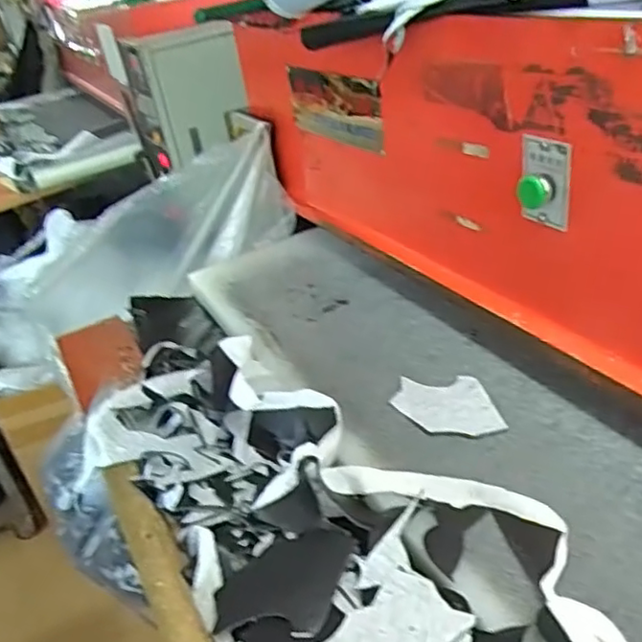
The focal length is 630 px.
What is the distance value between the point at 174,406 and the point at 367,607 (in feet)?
1.104

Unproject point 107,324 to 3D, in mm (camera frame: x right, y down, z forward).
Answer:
(-360, 6, 1056)

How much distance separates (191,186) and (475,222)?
0.619 m

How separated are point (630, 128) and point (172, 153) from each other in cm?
125.1

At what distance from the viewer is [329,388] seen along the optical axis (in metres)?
0.787

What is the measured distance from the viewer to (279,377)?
31.32 inches

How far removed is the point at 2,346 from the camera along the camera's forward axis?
1.896 metres

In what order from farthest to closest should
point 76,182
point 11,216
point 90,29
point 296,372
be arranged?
1. point 11,216
2. point 90,29
3. point 76,182
4. point 296,372

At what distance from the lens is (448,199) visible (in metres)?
0.799

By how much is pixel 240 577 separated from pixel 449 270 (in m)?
0.458

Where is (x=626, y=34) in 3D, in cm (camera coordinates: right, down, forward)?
(24.2, -22.8, 49.6)

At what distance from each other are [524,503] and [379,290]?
1.535ft

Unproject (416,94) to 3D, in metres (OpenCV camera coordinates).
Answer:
(0.116, -0.277, 0.763)

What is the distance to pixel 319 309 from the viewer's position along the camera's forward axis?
3.145 ft

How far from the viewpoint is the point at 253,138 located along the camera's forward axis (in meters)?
1.134

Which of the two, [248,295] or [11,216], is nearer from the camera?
[248,295]

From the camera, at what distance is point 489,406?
71.3cm

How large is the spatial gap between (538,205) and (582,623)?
0.384 metres

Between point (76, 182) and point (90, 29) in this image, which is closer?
point (76, 182)

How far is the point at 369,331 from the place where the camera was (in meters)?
0.900

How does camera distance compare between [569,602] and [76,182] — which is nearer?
[569,602]

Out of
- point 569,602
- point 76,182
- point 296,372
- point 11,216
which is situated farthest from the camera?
point 11,216

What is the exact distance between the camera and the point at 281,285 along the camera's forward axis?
1.041 m
